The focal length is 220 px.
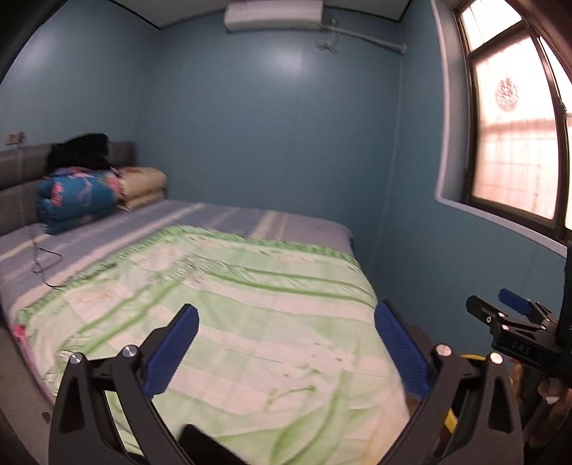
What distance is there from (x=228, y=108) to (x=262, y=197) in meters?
0.897

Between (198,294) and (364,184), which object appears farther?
(364,184)

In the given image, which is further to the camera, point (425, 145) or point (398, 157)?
point (398, 157)

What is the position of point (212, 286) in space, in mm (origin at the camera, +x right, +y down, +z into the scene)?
(-217, 128, 621)

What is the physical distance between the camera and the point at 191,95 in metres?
1.639

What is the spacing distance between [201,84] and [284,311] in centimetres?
215.1

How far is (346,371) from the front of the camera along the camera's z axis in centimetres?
35.8

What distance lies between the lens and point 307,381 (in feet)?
1.112

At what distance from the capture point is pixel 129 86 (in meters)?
1.488

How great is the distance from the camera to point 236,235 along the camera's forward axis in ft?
3.773

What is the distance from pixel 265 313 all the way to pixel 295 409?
0.283 metres

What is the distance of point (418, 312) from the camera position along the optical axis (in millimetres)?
907

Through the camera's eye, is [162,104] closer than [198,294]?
No

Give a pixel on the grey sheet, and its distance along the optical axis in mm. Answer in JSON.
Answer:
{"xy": [205, 217], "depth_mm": 1484}

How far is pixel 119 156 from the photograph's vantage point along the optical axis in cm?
168.5

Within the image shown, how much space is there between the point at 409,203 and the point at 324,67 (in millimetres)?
1345

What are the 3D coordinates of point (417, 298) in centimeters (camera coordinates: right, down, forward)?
(67.4, 28.1, 95.7)

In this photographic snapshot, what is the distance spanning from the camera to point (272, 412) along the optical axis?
268mm
